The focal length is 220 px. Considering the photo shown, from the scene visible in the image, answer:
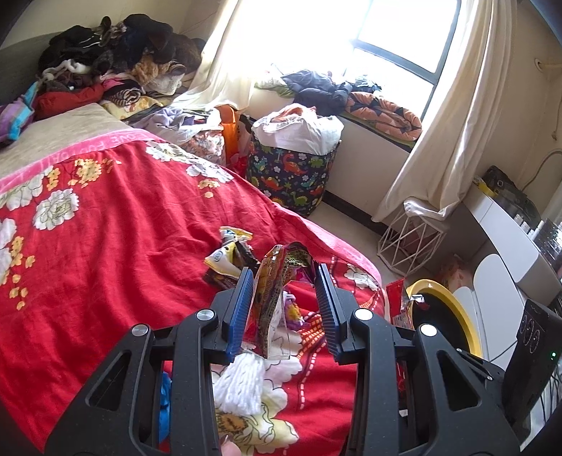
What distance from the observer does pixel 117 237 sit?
0.240m

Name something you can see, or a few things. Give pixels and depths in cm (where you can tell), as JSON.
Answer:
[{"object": "crinkled orange snack wrapper", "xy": [271, 298], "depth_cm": 11.1}, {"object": "dinosaur-print hamper", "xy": [293, 169], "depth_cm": 114.6}, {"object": "red flowered bedspread", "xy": [113, 251], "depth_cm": 21.8}, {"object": "white wire stand", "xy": [411, 241]}, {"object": "white desk", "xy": [511, 230]}]

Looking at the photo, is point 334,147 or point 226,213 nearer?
point 226,213

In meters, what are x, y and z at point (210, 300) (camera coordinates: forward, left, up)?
(0.240, 0.082, -0.086)

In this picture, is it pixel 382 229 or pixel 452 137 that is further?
pixel 382 229

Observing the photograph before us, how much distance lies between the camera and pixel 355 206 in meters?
1.540

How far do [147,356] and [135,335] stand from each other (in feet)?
0.035

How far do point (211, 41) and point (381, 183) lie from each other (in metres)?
1.700

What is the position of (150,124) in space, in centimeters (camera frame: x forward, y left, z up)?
(105.3, 78.3, 61.7)

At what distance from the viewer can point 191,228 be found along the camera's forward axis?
1.024 ft

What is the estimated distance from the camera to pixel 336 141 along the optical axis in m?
1.153

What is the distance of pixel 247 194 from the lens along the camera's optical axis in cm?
42.6

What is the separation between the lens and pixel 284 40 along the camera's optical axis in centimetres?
141.5

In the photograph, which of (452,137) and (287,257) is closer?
(287,257)

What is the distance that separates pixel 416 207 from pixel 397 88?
130.0 cm

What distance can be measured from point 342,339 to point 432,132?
4.376 feet

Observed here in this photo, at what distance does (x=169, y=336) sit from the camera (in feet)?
0.225

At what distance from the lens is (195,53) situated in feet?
4.007
